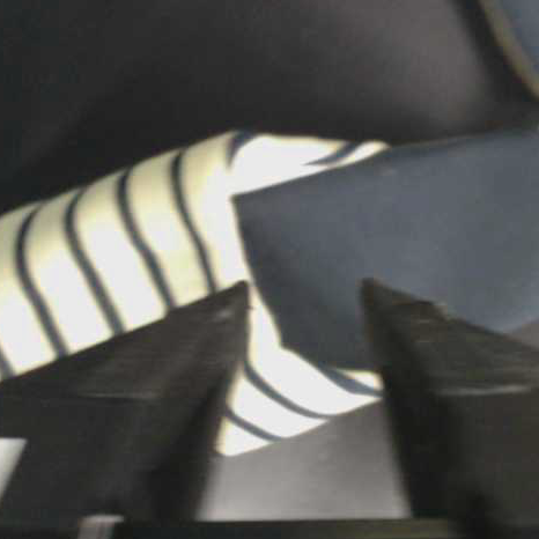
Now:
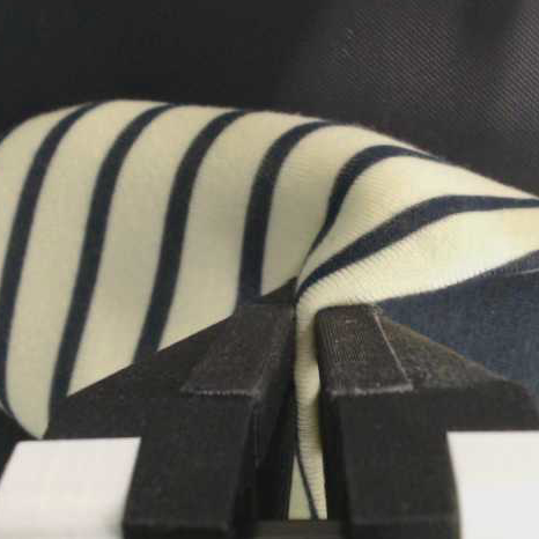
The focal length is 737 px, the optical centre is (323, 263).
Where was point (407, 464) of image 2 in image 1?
on the gripper
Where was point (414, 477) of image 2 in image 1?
on the gripper
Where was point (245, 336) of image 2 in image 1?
on the gripper
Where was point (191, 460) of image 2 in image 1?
on the gripper
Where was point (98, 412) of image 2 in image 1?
on the gripper
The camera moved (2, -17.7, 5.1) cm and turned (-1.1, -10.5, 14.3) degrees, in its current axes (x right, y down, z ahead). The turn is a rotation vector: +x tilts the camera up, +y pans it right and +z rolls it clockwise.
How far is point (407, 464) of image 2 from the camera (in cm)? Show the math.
Same point in image 1: it moves with the camera, so can't triangulate
Estimated depth ≈ 7.4 cm
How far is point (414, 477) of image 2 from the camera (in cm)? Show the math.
Same point in image 1: it moves with the camera, so can't triangulate
Estimated depth ≈ 7.2 cm
